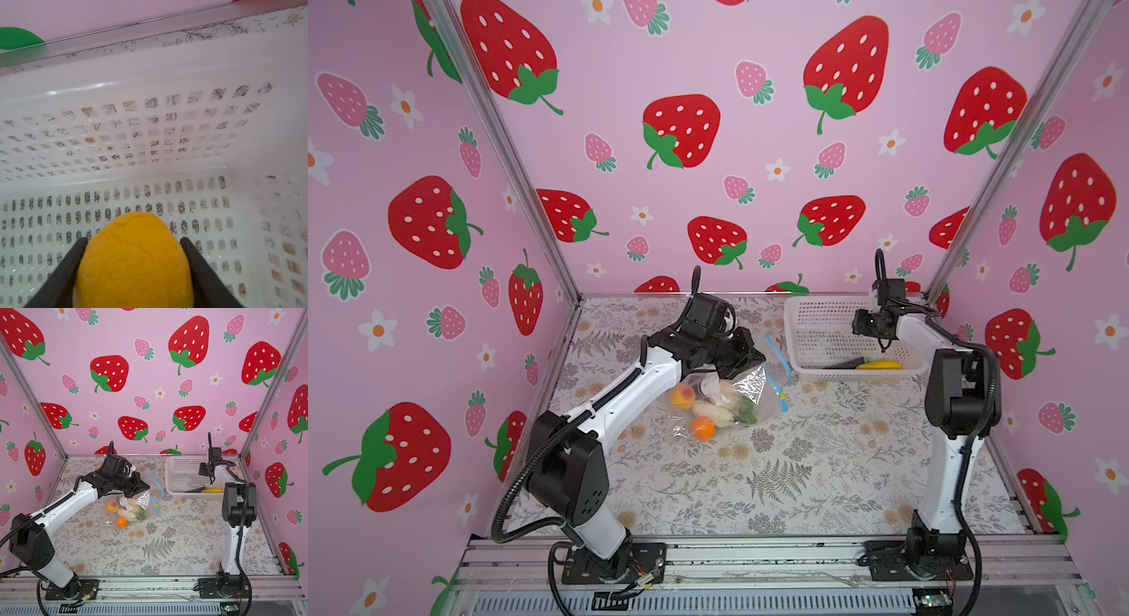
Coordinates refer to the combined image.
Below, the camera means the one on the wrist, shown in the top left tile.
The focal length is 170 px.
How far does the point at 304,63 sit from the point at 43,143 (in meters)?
0.134

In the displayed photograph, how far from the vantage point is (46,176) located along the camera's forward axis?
0.149 meters

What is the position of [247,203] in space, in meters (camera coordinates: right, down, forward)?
(0.080, 0.040, 0.162)

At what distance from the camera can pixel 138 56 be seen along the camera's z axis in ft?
0.234

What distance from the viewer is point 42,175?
14.7 cm

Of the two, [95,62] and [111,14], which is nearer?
[95,62]

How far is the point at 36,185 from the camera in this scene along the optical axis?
6.25 inches

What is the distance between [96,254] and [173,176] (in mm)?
104

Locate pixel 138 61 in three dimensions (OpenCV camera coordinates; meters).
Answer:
(-0.007, -0.036, 0.071)

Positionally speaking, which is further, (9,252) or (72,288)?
(9,252)

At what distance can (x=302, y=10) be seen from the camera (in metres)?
0.194

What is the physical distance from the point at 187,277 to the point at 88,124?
8.3 cm

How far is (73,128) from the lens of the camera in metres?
0.093

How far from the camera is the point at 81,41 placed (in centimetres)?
20.9

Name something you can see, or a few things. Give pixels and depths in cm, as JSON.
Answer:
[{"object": "yellow lemon", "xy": [134, 261], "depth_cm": 7.0}]

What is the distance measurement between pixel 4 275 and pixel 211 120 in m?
0.224

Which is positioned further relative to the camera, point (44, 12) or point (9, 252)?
point (44, 12)

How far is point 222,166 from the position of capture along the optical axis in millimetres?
165
